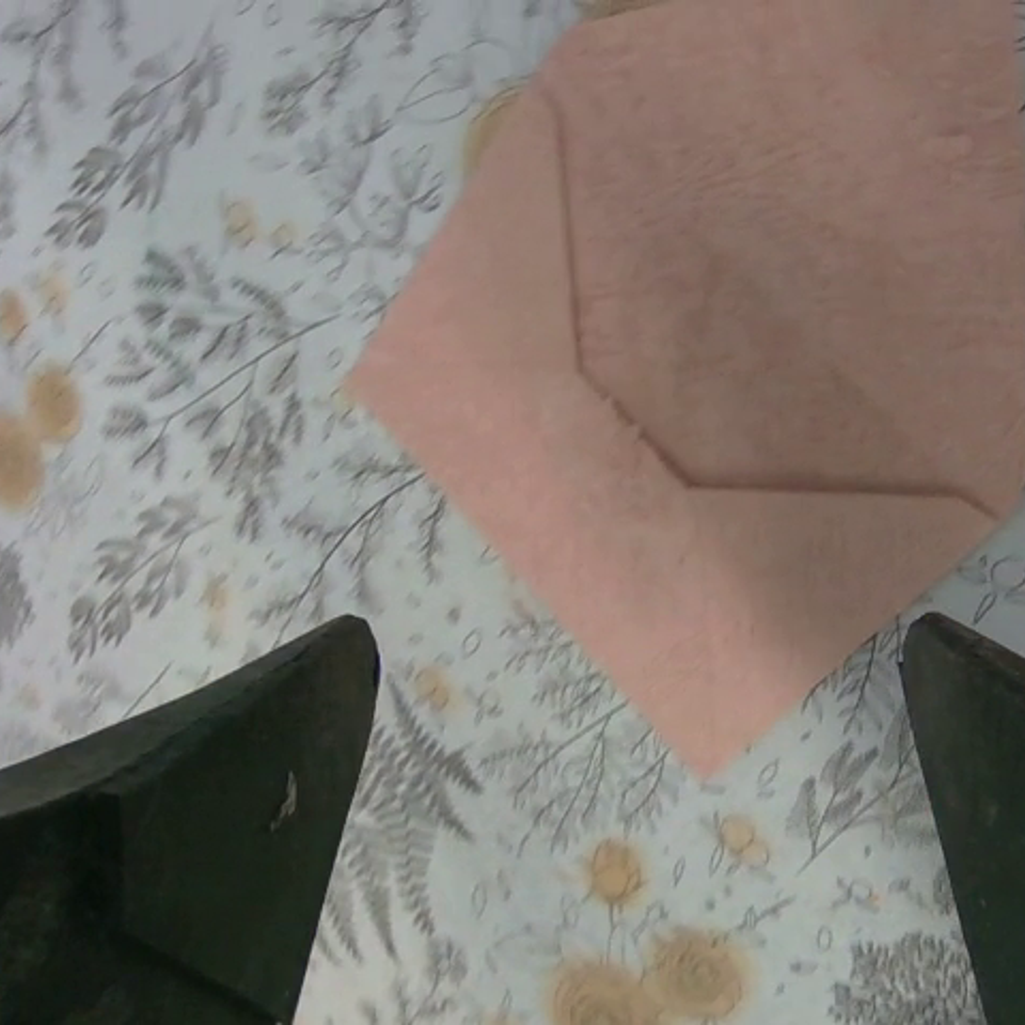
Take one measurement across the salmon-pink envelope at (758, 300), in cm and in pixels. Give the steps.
Actual span ≈ 18.1 cm
Edge pixels: (491, 541), (1016, 70)
Span in pixels = sqrt((1016 - 491)^2 + (541 - 70)^2) = 705 px
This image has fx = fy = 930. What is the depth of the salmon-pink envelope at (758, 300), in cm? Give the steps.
Distance = focal length * actual span / span in pixels = 930 * 18.1 / 705 = 23.9 cm
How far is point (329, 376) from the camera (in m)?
0.29
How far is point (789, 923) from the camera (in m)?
0.26
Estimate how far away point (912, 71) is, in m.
0.21
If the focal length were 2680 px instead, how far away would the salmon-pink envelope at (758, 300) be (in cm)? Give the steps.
Distance = focal length * actual span / span in pixels = 2680 * 18.1 / 705 = 68.8 cm
